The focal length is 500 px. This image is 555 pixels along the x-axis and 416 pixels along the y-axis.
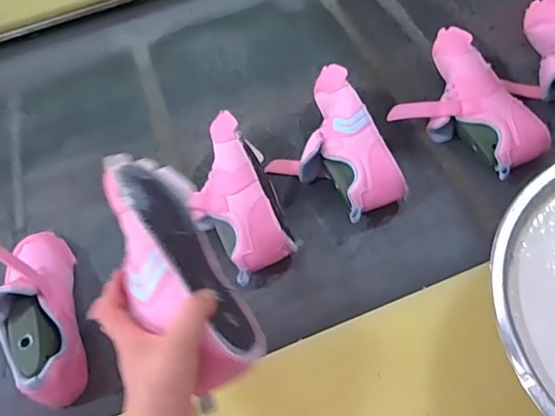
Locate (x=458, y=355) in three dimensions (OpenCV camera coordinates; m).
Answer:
(0.178, 0.145, 0.482)

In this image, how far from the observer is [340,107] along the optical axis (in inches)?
26.20

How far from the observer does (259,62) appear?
86.0 centimetres

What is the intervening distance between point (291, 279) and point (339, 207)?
119 mm

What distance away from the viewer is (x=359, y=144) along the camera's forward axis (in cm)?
62.6

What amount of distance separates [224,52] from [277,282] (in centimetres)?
46.2

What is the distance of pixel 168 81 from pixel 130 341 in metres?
0.56

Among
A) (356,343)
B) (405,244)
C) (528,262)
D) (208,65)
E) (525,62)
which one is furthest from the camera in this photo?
(208,65)

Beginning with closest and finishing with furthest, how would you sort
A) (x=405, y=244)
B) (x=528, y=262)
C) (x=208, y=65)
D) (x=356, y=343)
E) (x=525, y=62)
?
(x=528, y=262) → (x=356, y=343) → (x=405, y=244) → (x=525, y=62) → (x=208, y=65)

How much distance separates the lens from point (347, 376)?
1.632 feet

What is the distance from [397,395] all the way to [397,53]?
55.8cm

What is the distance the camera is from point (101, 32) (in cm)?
96.5

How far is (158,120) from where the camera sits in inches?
32.12

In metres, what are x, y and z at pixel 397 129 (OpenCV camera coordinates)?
(0.174, -0.113, 0.715)

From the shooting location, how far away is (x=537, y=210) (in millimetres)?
474

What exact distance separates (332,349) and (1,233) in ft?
1.66

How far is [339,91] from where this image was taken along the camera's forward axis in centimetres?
68.1

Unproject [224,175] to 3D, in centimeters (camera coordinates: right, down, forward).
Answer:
(-6.6, -4.1, 64.0)

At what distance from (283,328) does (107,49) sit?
25.05 inches

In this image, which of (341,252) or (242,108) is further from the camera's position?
(242,108)

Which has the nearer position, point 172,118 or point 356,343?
point 356,343

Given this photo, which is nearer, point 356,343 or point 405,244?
point 356,343

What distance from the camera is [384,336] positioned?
0.51 m
